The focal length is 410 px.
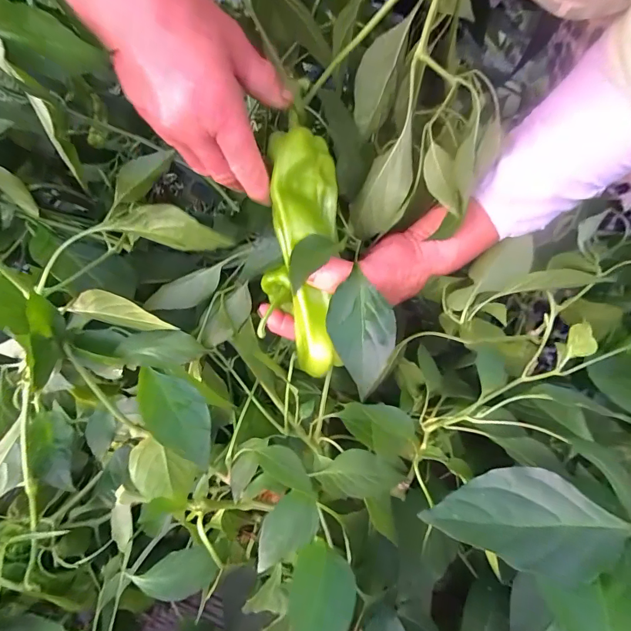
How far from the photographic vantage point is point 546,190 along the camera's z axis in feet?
0.946

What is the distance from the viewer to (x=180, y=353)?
283 mm

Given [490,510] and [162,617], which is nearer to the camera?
[490,510]

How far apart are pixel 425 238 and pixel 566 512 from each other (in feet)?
0.632

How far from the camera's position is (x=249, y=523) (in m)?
0.411

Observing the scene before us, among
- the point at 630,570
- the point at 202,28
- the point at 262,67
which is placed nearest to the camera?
the point at 630,570

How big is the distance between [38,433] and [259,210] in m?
0.260

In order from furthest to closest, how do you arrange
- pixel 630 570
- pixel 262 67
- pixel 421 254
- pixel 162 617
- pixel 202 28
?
pixel 162 617
pixel 421 254
pixel 262 67
pixel 202 28
pixel 630 570

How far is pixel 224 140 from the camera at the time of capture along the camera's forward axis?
9.95 inches

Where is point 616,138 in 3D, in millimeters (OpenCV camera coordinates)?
(204, -120, 275)

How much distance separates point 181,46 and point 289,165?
0.299 feet

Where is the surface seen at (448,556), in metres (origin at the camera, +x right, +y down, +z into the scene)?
(0.104, 0.189, 0.319)

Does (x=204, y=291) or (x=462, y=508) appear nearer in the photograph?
(x=462, y=508)

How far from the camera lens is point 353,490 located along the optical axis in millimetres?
298

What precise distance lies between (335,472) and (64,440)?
212 mm

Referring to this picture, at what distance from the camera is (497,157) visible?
11.65 inches

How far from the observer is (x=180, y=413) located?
0.278 m

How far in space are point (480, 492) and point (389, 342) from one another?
3.83 inches

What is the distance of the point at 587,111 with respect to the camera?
28.3cm

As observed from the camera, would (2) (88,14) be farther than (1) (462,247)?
No

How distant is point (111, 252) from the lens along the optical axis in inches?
12.29

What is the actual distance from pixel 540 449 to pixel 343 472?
0.438 feet

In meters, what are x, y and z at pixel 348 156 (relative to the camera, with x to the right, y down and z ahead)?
(0.029, -0.137, 0.351)
